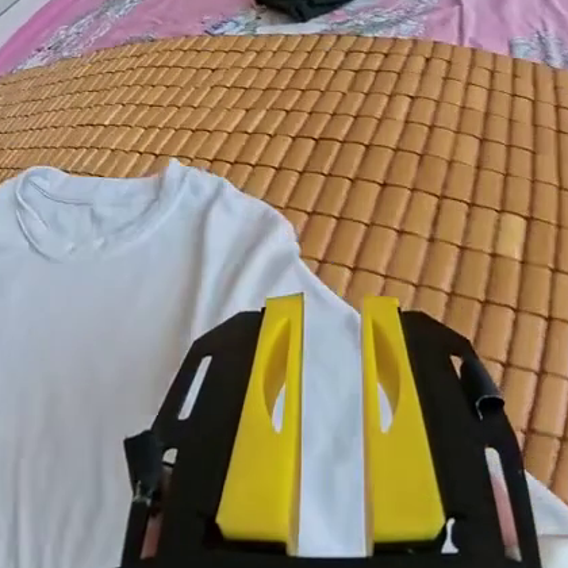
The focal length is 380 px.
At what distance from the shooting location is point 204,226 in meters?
0.322

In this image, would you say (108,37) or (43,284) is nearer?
(43,284)

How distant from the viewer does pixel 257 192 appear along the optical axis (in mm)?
340

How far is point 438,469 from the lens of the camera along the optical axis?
62 millimetres

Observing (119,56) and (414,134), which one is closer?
(414,134)

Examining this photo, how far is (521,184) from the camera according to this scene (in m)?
0.276

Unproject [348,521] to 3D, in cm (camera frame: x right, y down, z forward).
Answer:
(3.6, 14.4, 20.2)

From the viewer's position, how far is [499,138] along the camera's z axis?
30.1 cm

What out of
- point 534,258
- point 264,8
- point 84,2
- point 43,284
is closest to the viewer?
point 534,258

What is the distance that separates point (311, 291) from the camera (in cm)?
26.6

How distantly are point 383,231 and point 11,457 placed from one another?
39.1cm

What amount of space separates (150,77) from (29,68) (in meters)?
0.508

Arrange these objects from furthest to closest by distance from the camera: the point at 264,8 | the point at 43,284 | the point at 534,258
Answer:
the point at 264,8 > the point at 43,284 > the point at 534,258

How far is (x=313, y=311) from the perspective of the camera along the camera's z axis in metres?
0.261

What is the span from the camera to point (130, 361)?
29.1cm

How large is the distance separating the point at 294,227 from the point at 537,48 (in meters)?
0.392

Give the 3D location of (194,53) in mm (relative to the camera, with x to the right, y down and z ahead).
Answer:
(-139, -335, 494)

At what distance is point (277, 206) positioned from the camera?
12.88 inches

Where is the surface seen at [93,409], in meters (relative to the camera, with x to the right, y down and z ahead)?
(-0.158, 0.100, 0.282)

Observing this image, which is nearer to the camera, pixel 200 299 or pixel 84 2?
pixel 200 299

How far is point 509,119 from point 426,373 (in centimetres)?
34.5

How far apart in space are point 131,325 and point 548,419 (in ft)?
1.058

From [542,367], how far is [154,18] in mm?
822
